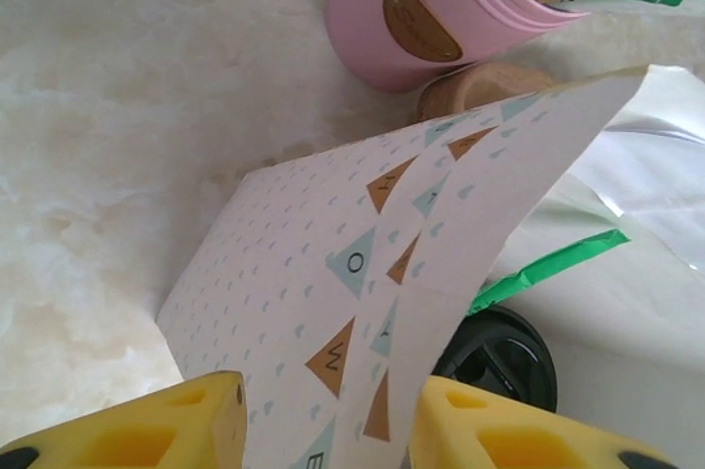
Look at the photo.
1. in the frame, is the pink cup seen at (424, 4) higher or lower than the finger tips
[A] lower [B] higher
B
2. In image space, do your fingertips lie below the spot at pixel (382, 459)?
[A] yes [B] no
B
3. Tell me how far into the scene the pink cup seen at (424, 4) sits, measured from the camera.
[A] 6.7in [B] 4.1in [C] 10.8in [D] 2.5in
C
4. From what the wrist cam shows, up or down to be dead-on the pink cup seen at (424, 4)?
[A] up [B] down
A
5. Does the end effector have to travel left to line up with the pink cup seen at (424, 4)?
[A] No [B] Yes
A
